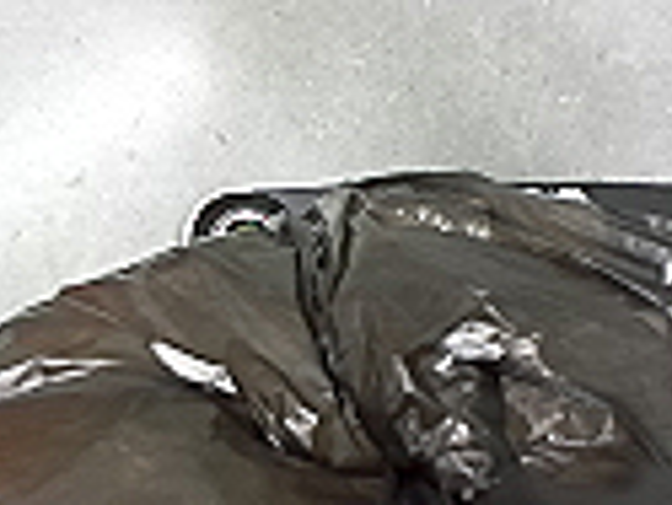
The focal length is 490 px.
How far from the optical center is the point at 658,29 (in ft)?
2.970

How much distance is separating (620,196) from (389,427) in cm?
51.0

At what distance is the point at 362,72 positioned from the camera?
2.556 ft

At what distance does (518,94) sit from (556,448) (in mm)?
839

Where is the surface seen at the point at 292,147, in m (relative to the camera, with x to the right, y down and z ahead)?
(-0.065, -0.160, 0.745)

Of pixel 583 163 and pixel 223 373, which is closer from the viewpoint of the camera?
pixel 223 373

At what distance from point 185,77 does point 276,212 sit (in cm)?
38.8

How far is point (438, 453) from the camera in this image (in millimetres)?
110

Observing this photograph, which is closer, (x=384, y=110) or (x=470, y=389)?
(x=470, y=389)

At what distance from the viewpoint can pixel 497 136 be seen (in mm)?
821

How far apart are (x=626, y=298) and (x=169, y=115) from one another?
2.301 ft

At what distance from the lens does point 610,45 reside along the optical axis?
0.882 meters

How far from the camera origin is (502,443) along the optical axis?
0.111 meters

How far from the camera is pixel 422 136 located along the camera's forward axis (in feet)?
2.592

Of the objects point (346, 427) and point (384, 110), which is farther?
point (384, 110)

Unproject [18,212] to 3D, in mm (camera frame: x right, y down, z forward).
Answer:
(-419, -54, 667)

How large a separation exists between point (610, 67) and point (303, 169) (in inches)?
24.15

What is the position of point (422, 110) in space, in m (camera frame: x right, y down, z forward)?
(0.142, -0.234, 0.794)

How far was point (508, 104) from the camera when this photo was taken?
2.725 ft

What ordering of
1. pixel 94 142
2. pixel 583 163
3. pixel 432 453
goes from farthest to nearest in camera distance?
pixel 583 163, pixel 94 142, pixel 432 453

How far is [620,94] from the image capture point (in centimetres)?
88.3

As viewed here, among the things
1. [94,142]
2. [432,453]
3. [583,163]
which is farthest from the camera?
[583,163]

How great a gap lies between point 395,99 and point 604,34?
44.3cm
